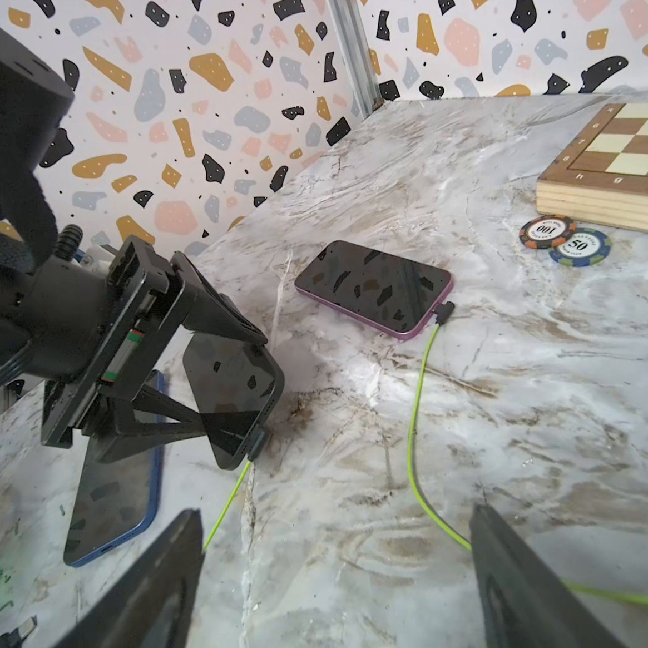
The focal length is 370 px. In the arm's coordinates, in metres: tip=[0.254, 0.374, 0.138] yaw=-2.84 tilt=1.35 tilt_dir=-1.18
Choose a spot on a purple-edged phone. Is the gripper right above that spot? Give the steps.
Purple-edged phone: at (387, 290)
Spot straight below the gripper: (434, 641)
Gap right in the picture ≈ 0.005 m (measured parallel to the ground, though from here the point appears left of the landing spot)
Gap up in the picture ≈ 0.217 m
Picture right, in the arm's axes = (cos(yaw), sin(yaw)) = (cos(-2.84), sin(-2.84)) = (-0.955, -0.297)
Picture up, in the arm's axes = (-sin(yaw), cos(yaw)) = (0.297, -0.955)
Move = gap right × picture right + gap up × picture up = 0.005 × (-0.955, -0.297) + 0.217 × (0.297, -0.955) = (0.060, -0.209) m
Goal = tip + move = (0.254, 0.374) + (0.060, -0.209) = (0.314, 0.165) m
Length of the move = √(0.060² + (-0.209)²) = 0.217 m
Lined up (within 0.02 m)? 0.217 ≥ 0.02, so no
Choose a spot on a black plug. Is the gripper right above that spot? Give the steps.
Black plug: at (443, 310)
Spot straight below the gripper: (434, 641)
Gap right in the picture ≈ 0.044 m
Gap up in the picture ≈ 0.181 m
Picture right, in the arm's axes = (cos(yaw), sin(yaw)) = (cos(-2.84), sin(-2.84)) = (-0.955, -0.297)
Picture up, in the arm's axes = (-sin(yaw), cos(yaw)) = (0.297, -0.955)
Move = gap right × picture right + gap up × picture up = 0.044 × (-0.955, -0.297) + 0.181 × (0.297, -0.955) = (0.012, -0.186) m
Goal = tip + move = (0.254, 0.374) + (0.012, -0.186) = (0.266, 0.188) m
Length of the move = √(0.012² + (-0.186)²) = 0.186 m
Lined up (within 0.02 m)? 0.186 ≥ 0.02, so no
